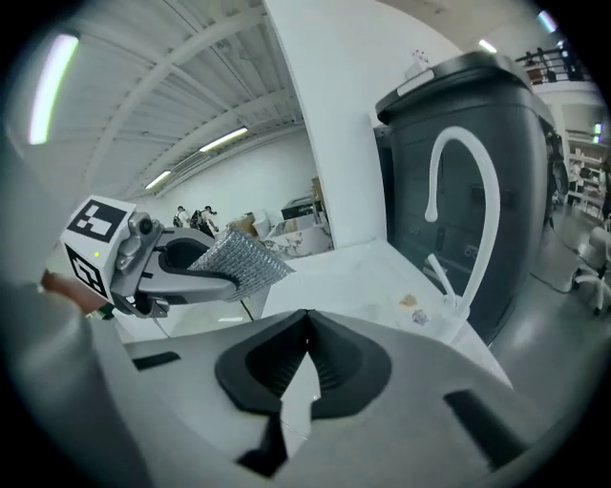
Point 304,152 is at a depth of 361 centimeters.
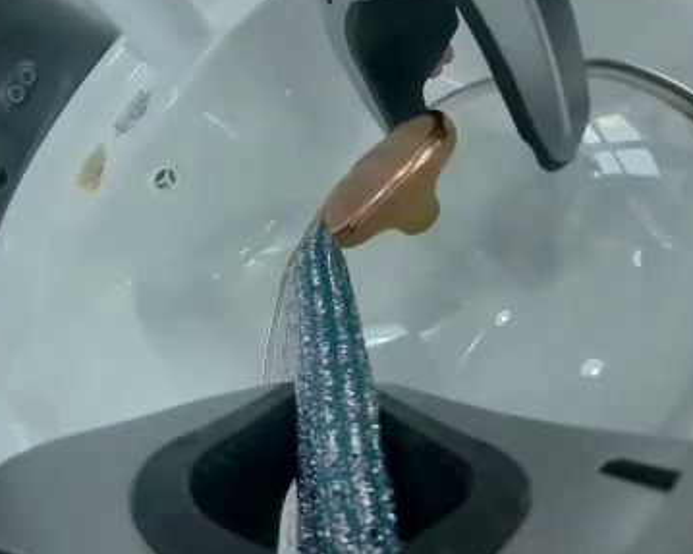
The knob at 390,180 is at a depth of 11 centimeters.
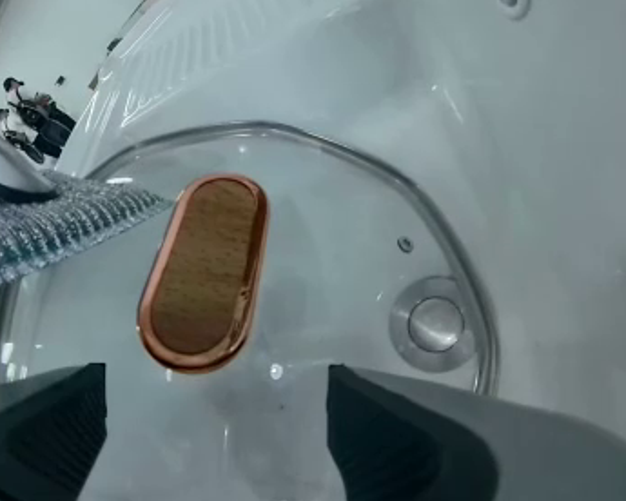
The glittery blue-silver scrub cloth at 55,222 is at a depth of 7 centimeters.
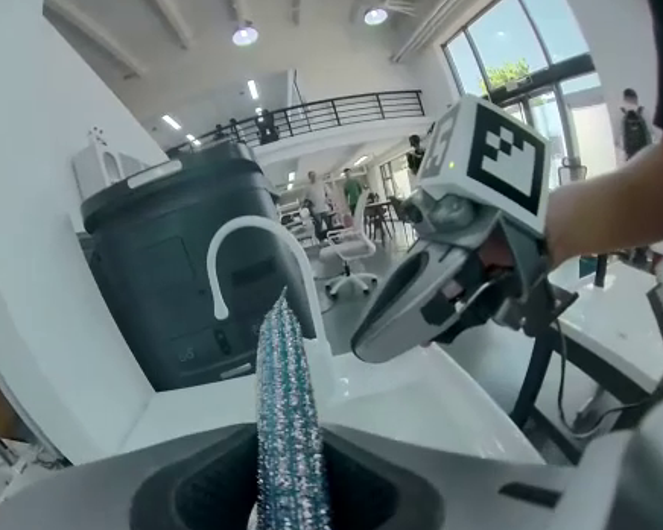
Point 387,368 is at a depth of 45 centimeters.
